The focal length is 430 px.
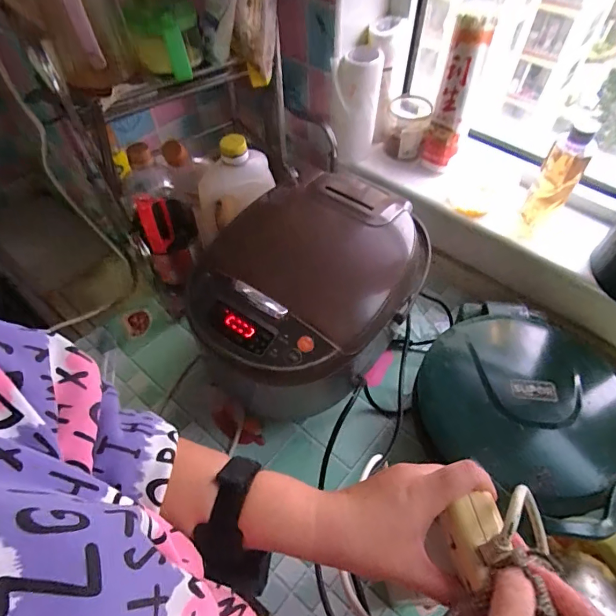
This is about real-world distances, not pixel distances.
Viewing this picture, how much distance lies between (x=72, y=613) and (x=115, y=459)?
150mm

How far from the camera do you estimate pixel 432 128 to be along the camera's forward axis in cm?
78.1

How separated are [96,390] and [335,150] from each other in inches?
23.15

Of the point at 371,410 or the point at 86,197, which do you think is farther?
the point at 86,197

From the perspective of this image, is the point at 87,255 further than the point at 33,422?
Yes

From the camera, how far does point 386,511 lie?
0.307m

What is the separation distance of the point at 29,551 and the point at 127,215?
0.634 meters

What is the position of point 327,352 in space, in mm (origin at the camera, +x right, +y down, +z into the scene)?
(23, 52, 500)

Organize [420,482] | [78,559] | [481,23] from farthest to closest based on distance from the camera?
[481,23] → [420,482] → [78,559]

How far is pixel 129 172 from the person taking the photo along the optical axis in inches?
26.82

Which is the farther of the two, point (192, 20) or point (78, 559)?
point (192, 20)

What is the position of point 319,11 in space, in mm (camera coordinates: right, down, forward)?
(18, -480, 695)

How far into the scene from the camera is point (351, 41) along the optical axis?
732mm

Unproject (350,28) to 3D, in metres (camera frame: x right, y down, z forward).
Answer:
(0.070, -0.467, 0.720)

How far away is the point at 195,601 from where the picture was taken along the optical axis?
0.233 meters

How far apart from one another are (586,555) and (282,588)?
37.7cm

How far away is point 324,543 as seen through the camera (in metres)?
0.304

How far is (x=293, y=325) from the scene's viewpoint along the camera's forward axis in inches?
20.15

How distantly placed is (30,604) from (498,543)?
25.7 centimetres

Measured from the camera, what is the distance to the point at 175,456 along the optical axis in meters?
0.325

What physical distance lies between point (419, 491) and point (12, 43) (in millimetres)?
781

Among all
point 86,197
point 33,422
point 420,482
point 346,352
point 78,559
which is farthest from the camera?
point 86,197

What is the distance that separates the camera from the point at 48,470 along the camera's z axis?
0.811 ft
